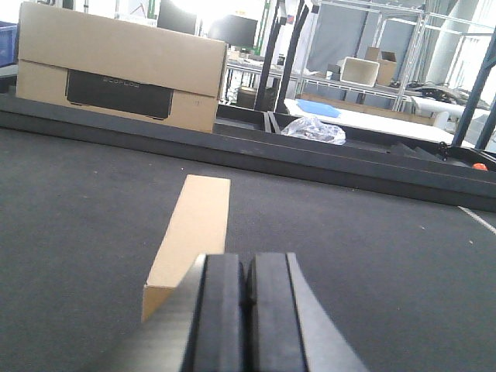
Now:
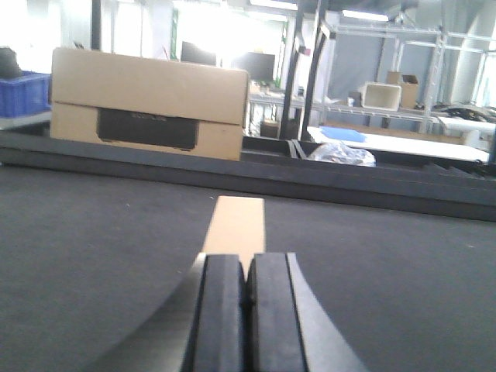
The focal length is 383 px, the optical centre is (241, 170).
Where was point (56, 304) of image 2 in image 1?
[19, 272]
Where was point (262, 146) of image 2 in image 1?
[237, 116]
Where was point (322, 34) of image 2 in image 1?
[305, 6]
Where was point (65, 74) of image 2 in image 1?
[33, 32]
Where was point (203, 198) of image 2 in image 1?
[173, 169]
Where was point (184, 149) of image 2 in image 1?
[157, 117]
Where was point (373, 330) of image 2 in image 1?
[324, 305]
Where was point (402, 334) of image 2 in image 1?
[350, 309]
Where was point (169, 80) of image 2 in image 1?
[143, 45]
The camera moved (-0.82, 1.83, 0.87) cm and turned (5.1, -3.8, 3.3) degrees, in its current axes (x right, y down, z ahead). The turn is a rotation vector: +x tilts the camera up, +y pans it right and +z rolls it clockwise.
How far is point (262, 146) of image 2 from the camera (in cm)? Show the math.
Same point in image 1: (237, 116)
Lens distortion: small
Without the rotation = (237, 116) rotated by (-5.1, 3.8, -3.3) degrees = (260, 150)
Disparity in y = 150 - 146 = 4 px, too small to triangulate
Estimated depth: about 186.2 cm
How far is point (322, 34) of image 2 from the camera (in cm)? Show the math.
Same point in image 1: (305, 6)
Lens distortion: small
Without the rotation = (305, 6) rotated by (-5.1, 3.8, -3.3) degrees = (320, 39)
Disparity in y = 39 - 34 = 5 px, too small to triangulate
Estimated depth: about 173.2 cm
